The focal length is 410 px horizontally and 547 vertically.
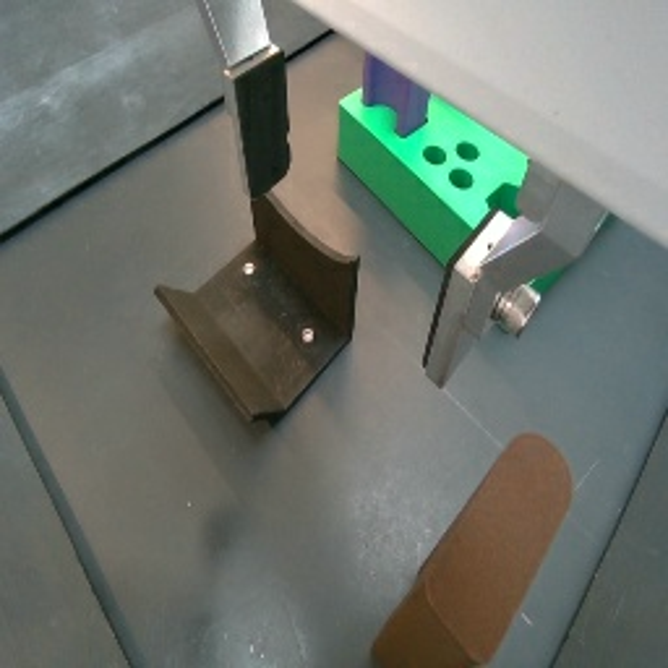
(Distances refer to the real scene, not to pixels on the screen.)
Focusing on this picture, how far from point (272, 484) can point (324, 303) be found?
117 mm

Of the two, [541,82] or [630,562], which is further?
[630,562]

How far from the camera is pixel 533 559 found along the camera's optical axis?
0.13 m

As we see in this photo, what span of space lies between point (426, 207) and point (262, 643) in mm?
289

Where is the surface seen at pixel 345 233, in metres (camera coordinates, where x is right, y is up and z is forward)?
(0.019, 0.074, 0.399)

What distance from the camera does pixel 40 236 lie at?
15.48 inches

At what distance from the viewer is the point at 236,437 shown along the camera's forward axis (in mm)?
306

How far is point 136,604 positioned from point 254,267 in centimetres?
21.4

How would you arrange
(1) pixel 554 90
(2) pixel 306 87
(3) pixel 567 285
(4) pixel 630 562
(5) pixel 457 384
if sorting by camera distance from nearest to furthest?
1. (1) pixel 554 90
2. (4) pixel 630 562
3. (5) pixel 457 384
4. (3) pixel 567 285
5. (2) pixel 306 87

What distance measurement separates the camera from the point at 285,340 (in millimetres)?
336

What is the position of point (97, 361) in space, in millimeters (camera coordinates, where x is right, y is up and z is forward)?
(-188, -17, 333)

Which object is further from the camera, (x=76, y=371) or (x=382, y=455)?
(x=76, y=371)

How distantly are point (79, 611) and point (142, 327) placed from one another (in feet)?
0.56

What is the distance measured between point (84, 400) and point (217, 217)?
17.5 cm

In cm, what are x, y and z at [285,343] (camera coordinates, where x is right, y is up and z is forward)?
(-3.3, -0.6, 33.4)

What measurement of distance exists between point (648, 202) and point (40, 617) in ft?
0.97

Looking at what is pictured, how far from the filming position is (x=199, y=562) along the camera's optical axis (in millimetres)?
268

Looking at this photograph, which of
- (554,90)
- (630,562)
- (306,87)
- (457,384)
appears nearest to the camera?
(554,90)

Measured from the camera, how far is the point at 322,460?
0.30m

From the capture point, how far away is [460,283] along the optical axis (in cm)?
11.3

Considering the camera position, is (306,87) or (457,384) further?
(306,87)

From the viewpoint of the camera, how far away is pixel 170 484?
0.29 m

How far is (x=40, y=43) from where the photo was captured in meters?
0.40
